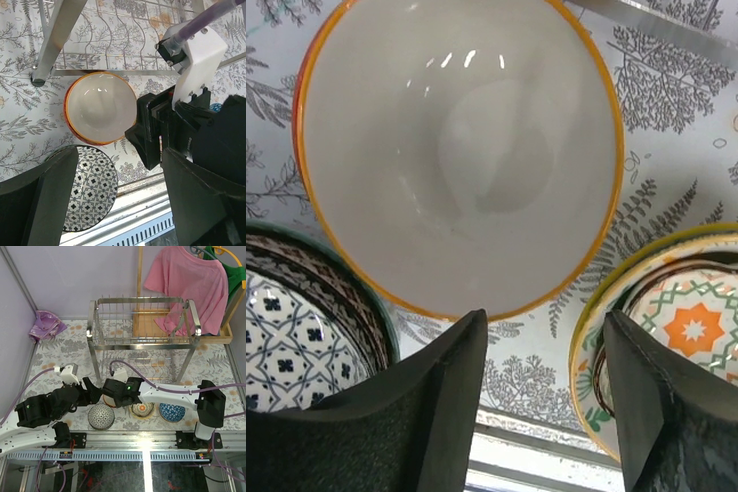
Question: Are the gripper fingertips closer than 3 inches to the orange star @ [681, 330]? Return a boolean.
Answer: false

